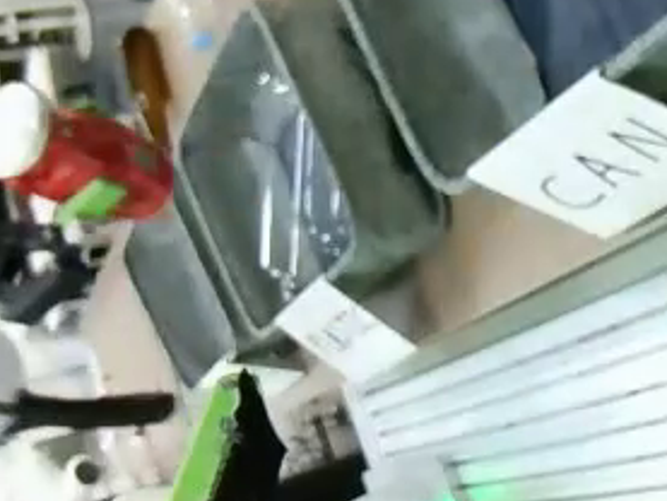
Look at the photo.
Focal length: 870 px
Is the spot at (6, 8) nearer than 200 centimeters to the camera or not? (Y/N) N
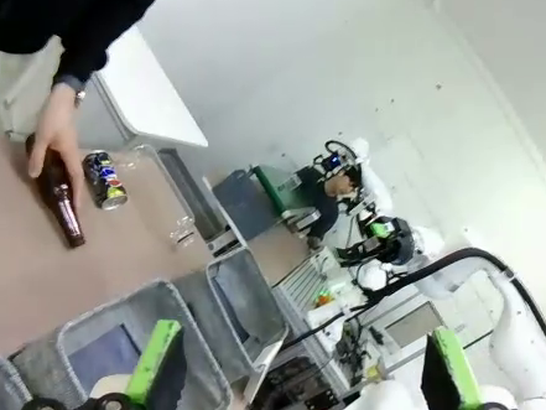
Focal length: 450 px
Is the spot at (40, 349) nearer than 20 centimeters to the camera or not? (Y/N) N
